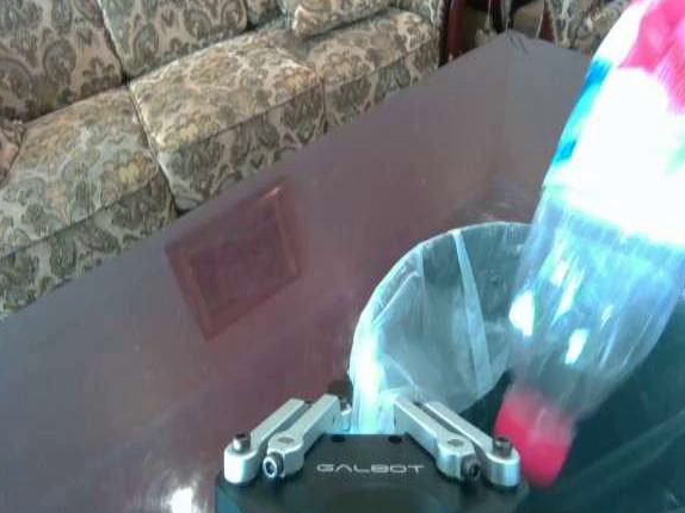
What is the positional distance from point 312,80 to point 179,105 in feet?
1.41

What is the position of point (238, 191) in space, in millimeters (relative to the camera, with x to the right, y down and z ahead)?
(-237, -110, 875)

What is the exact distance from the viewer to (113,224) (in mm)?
1086

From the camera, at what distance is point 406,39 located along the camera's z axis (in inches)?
56.22

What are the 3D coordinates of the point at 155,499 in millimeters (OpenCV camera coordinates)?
(-234, 228, 477)

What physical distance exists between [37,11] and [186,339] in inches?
48.91

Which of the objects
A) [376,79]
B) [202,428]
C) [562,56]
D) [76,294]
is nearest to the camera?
[202,428]

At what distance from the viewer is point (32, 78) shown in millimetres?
1315

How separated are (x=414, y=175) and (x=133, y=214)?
0.81 m

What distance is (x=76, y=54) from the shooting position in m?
1.37

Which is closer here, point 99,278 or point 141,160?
point 99,278

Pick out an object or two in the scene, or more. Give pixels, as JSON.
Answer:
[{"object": "bottle", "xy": [600, 222]}, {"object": "bin", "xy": [429, 317]}]

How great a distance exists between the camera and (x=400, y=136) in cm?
93.5

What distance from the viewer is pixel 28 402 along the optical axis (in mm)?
595

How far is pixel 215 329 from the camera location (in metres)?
0.64

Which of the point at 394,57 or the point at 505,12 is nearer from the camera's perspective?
the point at 394,57

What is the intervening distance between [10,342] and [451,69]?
1.12 metres

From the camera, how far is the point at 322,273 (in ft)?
2.25
